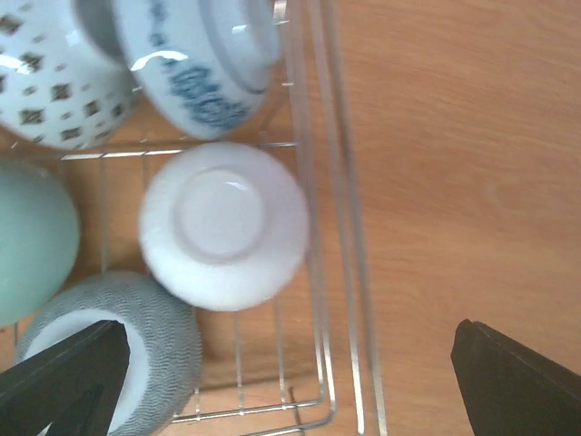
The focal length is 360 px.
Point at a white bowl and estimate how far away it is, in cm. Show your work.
Location: (224, 217)
Edge pixels: (140, 226), (308, 226)
Apparent size = 308 - 140 = 168 px
True size ≈ 10.6 cm
Depth = focal length × true size / apparent size = 360 × 10.6 / 168 = 22.7 cm
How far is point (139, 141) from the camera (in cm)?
29.7
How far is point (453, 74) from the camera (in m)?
0.34
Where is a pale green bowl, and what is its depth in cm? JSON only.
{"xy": [39, 218], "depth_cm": 22.3}
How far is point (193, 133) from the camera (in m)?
0.22
